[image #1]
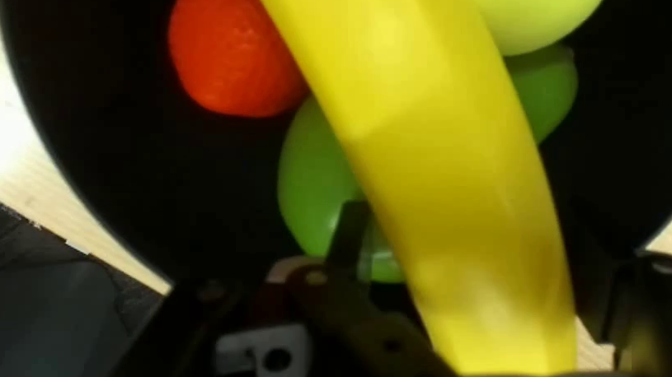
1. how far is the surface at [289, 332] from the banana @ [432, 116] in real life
approximately 5.3 centimetres
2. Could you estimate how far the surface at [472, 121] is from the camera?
approximately 12.5 centimetres
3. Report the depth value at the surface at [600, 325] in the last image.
approximately 13.0 centimetres
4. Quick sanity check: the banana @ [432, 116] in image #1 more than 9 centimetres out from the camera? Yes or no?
yes
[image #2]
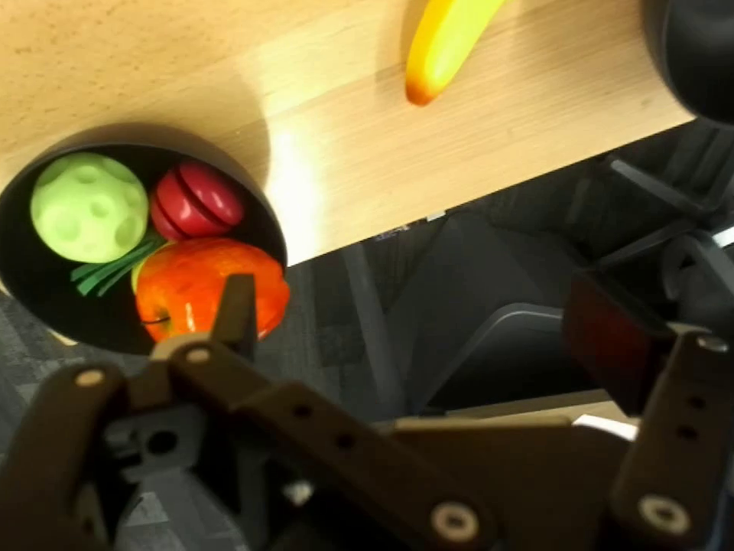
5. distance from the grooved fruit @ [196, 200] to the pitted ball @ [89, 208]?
approximately 6.1 centimetres
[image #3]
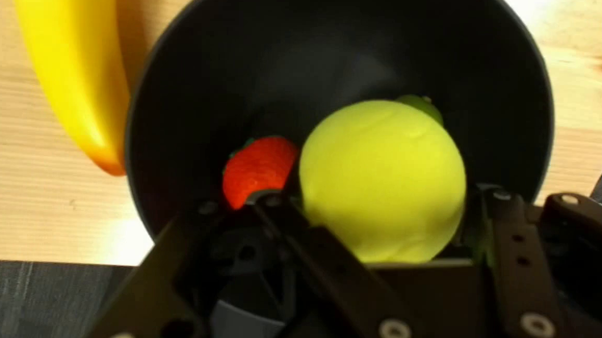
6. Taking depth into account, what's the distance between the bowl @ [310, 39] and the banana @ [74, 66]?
approximately 12.8 centimetres
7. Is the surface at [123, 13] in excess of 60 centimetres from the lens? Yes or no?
no
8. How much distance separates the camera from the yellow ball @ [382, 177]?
approximately 12.2 centimetres
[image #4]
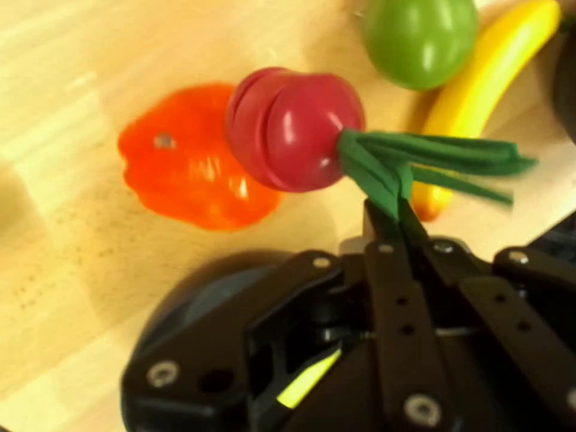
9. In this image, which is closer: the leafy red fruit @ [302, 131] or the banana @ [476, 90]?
the leafy red fruit
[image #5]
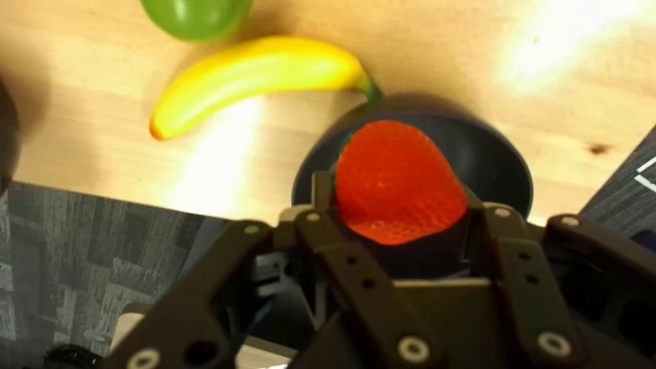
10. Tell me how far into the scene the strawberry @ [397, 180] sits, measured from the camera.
approximately 13.6 centimetres
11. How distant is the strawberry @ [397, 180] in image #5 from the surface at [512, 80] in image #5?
approximately 21.0 centimetres
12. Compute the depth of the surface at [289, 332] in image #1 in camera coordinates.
approximately 11.1 centimetres
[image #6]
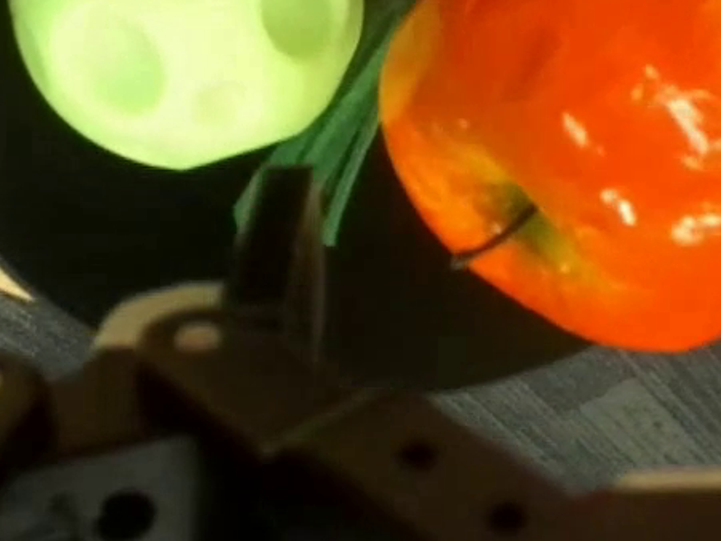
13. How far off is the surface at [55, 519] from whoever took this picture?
approximately 10.2 centimetres
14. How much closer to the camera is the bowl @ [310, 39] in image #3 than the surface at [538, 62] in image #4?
10.1 centimetres
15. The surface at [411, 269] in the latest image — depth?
approximately 29.5 centimetres
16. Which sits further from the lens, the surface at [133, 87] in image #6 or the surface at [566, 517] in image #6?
the surface at [133, 87] in image #6
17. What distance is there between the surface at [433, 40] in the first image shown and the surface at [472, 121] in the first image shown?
approximately 1.8 centimetres
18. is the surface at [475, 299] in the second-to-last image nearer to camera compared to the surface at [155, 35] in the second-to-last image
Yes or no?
yes
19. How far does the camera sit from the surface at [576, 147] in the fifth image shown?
approximately 32.3 centimetres
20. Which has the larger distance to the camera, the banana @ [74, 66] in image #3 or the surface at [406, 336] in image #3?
the banana @ [74, 66] in image #3
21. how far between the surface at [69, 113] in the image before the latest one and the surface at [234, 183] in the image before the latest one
approximately 15.6 centimetres
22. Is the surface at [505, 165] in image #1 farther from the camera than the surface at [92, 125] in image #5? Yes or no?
no
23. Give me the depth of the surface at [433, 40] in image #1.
approximately 12.1 centimetres
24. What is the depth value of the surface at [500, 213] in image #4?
approximately 35.8 centimetres
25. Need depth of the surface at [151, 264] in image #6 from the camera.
approximately 27.7 centimetres
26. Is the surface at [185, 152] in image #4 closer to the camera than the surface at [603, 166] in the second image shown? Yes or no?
yes
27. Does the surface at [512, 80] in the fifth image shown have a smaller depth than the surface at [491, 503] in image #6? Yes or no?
no
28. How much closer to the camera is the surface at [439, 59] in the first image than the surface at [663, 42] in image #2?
17.1 centimetres
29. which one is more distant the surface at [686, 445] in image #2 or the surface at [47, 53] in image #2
the surface at [47, 53] in image #2
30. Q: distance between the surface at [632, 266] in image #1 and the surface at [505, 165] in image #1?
approximately 3.3 centimetres
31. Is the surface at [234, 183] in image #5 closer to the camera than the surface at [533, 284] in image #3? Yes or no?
no
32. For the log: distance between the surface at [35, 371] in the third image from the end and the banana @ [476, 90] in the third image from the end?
approximately 34.7 centimetres
